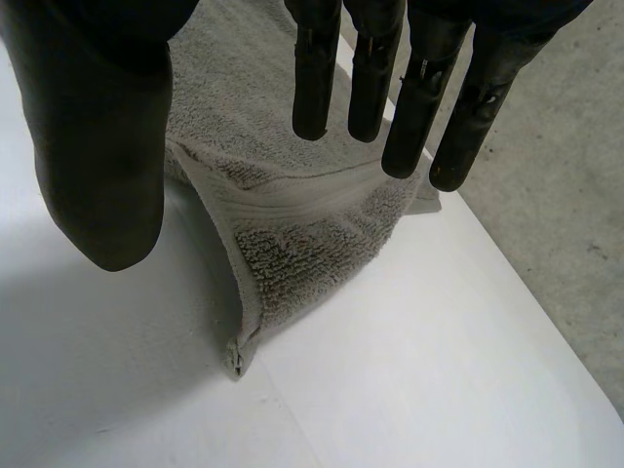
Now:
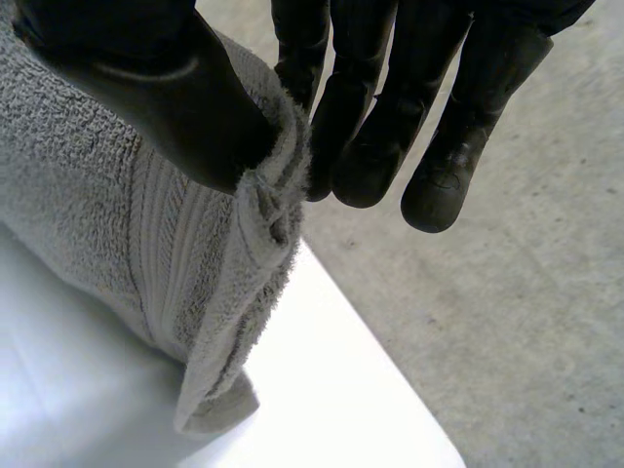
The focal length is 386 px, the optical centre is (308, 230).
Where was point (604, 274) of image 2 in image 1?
out of view
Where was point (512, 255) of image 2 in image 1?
out of view
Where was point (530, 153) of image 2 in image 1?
out of view
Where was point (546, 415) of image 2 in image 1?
out of view
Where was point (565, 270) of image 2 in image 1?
out of view
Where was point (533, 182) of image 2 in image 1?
out of view
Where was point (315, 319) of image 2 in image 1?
[458, 233]
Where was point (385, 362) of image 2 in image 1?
[526, 293]
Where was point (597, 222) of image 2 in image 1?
out of view
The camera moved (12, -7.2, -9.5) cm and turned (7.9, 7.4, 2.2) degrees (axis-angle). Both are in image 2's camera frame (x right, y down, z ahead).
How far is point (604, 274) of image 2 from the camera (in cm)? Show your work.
Match in image 1: out of view, so can't triangulate
Depth ≈ 57.2 cm
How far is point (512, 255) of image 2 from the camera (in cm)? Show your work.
Match in image 1: out of view, so can't triangulate
Depth ≈ 62.3 cm
